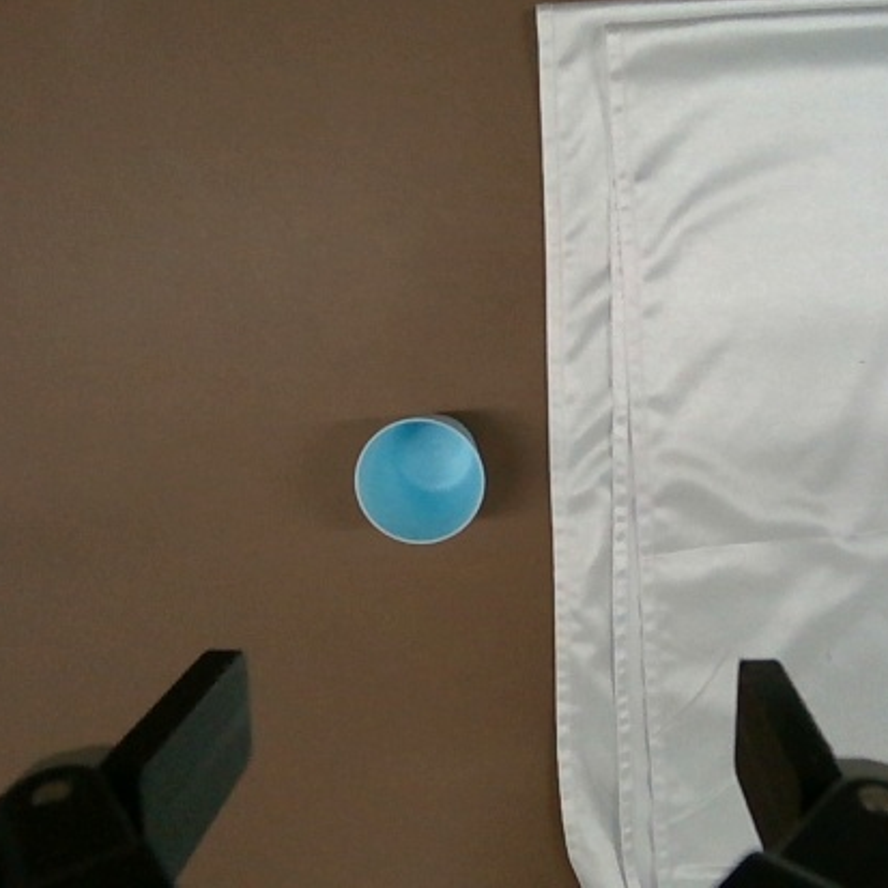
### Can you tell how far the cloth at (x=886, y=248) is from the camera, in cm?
It's about 56.2 cm away.

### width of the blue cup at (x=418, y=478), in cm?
I'd say 8.4 cm.

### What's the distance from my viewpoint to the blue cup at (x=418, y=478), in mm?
That's 574 mm.

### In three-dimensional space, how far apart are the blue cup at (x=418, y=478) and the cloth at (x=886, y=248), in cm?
About 35.5 cm apart.

